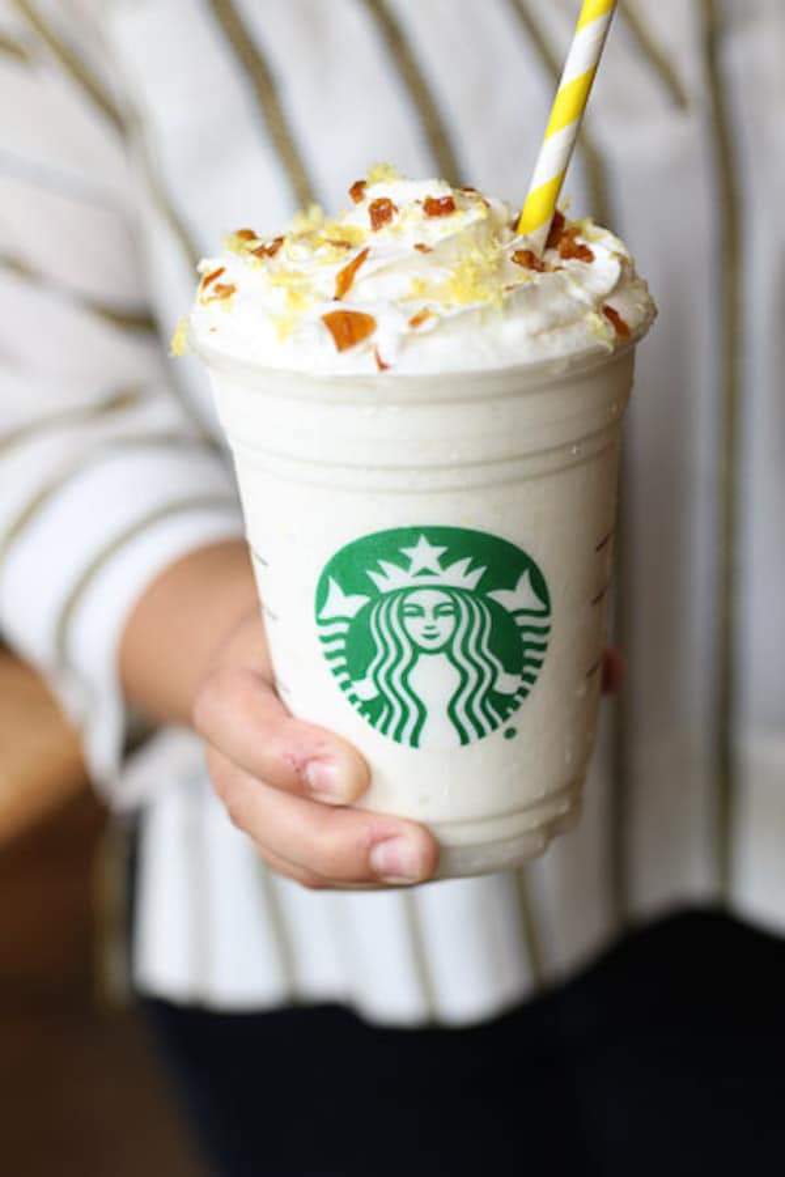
**What's the camera depth reading for the whipped cream located at (x=416, y=287)?**
47.3cm

**What's the camera depth reading for the white blended drink located at (x=433, y=492)?**
48.0cm

**What's the camera depth reading for the cup rim located at (x=414, y=382)?**
46.2cm

**What's the camera depth reading for pixel (x=166, y=190)?**
68.9cm

**What's the camera depth reading for pixel (x=686, y=205)?**
68.2cm

